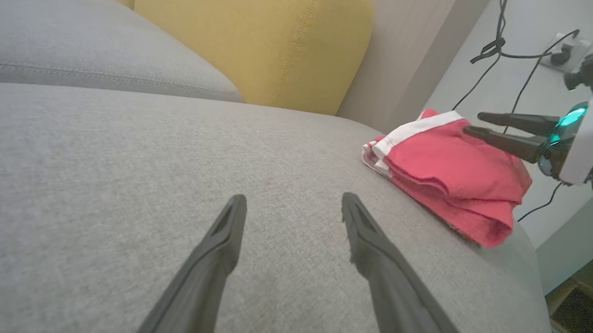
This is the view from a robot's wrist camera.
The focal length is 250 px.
extra camera distance the yellow cushion @ column 256, row 44 compared to point column 42, row 169	484 millimeters.
point column 83, row 267 z distance from camera	92 millimeters.
greater camera distance (point column 508, row 161, point column 172, row 154)	Point column 508, row 161.
depth at point column 80, row 15	475 millimeters.
point column 151, row 167 z-depth	153 millimeters.
point column 281, row 150 distance to camera	251 millimeters.
Distance (point column 281, row 150, point column 508, row 161)	259 millimeters.
range the yellow cushion @ column 256, row 44 to point column 172, row 154	522 millimeters.
